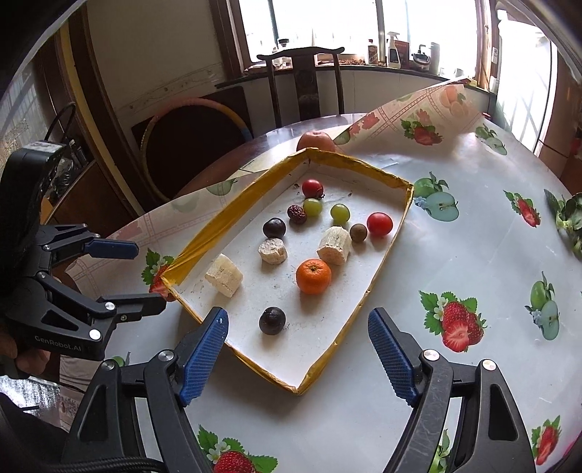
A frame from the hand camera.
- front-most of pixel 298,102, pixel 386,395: pixel 386,395
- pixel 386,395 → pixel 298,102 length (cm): 130.7
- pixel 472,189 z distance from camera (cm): 27.6
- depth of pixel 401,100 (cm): 33.5
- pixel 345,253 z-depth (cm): 23.8
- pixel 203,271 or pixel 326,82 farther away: pixel 326,82
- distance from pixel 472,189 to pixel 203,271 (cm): 42.6
